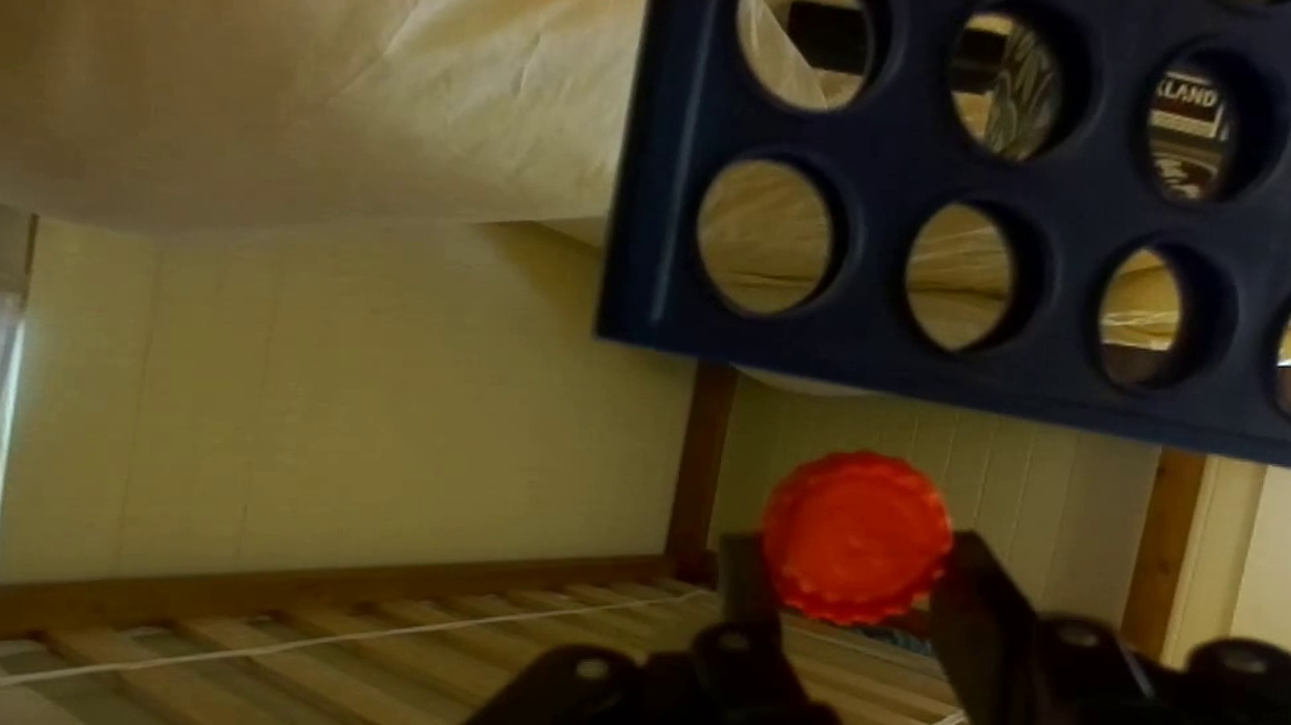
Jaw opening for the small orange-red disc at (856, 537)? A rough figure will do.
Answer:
0.03 metres
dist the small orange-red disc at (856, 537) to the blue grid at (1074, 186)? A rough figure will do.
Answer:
0.07 metres
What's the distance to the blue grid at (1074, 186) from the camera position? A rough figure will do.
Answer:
0.16 metres
